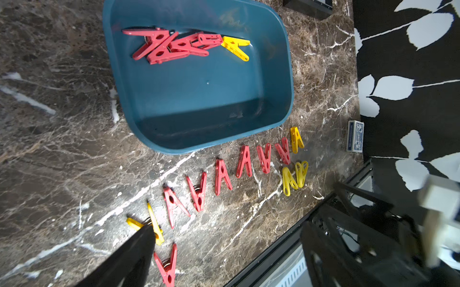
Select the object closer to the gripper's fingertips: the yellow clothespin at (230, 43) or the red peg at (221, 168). the red peg
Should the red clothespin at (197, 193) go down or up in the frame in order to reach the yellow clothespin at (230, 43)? up
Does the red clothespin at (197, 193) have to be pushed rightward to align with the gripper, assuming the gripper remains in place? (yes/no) yes
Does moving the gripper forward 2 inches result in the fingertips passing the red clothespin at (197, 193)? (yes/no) no
